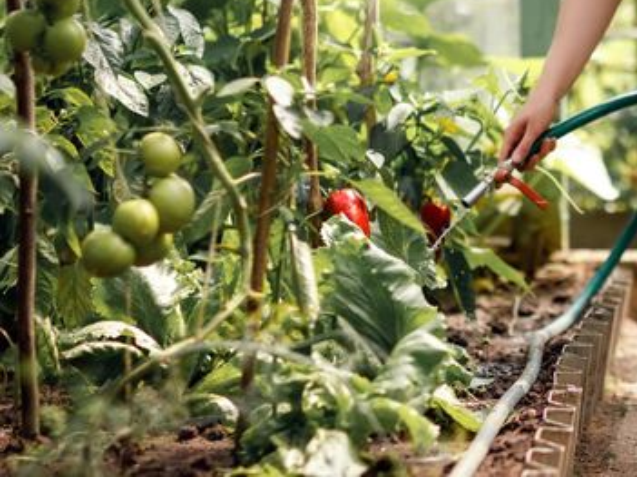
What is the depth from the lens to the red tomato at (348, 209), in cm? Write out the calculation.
Edge pixels: (325, 199), (370, 221)
True size across the line of sight ≈ 8.0 cm
Size in pixels = √((370 − 325)² + (221 − 199)²) = 50 px
Focal length ≈ 1600 px
Depth = focal length × true size / size in pixels = 1600 × 8.0 / 50 = 256.0 cm
